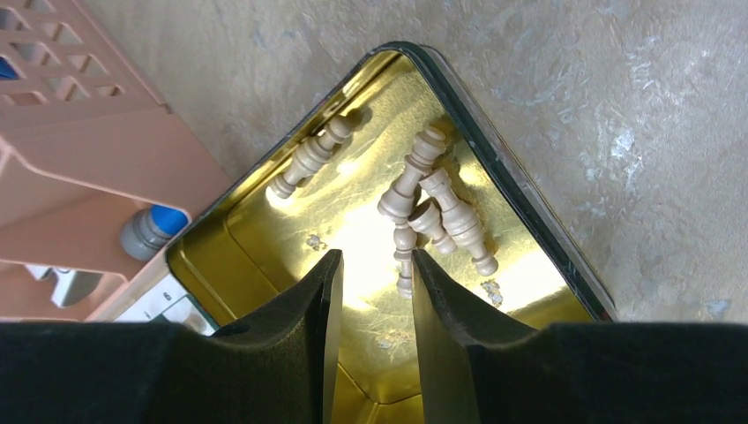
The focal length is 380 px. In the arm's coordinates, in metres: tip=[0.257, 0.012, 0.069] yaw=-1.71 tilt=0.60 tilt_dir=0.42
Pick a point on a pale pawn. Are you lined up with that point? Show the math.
Pale pawn: pixel (424, 221)
Where the gripper would land if lowered vertically: (408, 216)
Gap right in the picture ≈ 0.007 m
Gap up in the picture ≈ -0.001 m
Picture right, in the arm's axes = (cos(yaw), sin(yaw)) = (cos(-1.71), sin(-1.71)) = (-0.139, -0.990)
Picture up, in the arm's axes = (-sin(yaw), cos(yaw)) = (0.990, -0.139)
Move = gap right * picture right + gap up * picture up = 0.007 * (-0.139, -0.990) + (-0.001) * (0.990, -0.139) = (-0.002, -0.007) m
Target = tip + move = (0.257, 0.012) + (-0.002, -0.007) = (0.255, 0.005) m
Length of the move = sqrt((-0.002)^2 + (-0.007)^2) = 0.007 m
Lined up (within 0.02 m)? 0.007 < 0.02, so yes
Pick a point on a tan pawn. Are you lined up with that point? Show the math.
Tan pawn: pixel (463, 227)
Where the gripper would land if lowered vertically: (408, 216)
Gap right in the picture ≈ 0.026 m
Gap up in the picture ≈ -0.001 m
Picture right, in the arm's axes = (cos(yaw), sin(yaw)) = (cos(-1.71), sin(-1.71)) = (-0.139, -0.990)
Picture up, in the arm's axes = (-sin(yaw), cos(yaw)) = (0.990, -0.139)
Move = gap right * picture right + gap up * picture up = 0.026 * (-0.139, -0.990) + (-0.001) * (0.990, -0.139) = (-0.005, -0.026) m
Target = tip + move = (0.257, 0.012) + (-0.005, -0.026) = (0.252, -0.014) m
Length of the move = sqrt((-0.005)^2 + (-0.026)^2) = 0.026 m
Lined up (within 0.02 m)? 0.026 >= 0.02, so no
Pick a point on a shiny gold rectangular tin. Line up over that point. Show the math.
Shiny gold rectangular tin: pixel (248, 249)
Where the gripper would land if lowered vertically: (408, 216)
Gap right in the picture ≈ -0.110 m
Gap up in the picture ≈ -0.043 m
Picture right, in the arm's axes = (cos(yaw), sin(yaw)) = (cos(-1.71), sin(-1.71)) = (-0.139, -0.990)
Picture up, in the arm's axes = (-sin(yaw), cos(yaw)) = (0.990, -0.139)
Move = gap right * picture right + gap up * picture up = -0.110 * (-0.139, -0.990) + (-0.043) * (0.990, -0.139) = (-0.027, 0.115) m
Target = tip + move = (0.257, 0.012) + (-0.027, 0.115) = (0.230, 0.127) m
Length of the move = sqrt((-0.027)^2 + 0.115^2) = 0.118 m
Already lined up (within 0.02 m)? 0.118 >= 0.02, so no
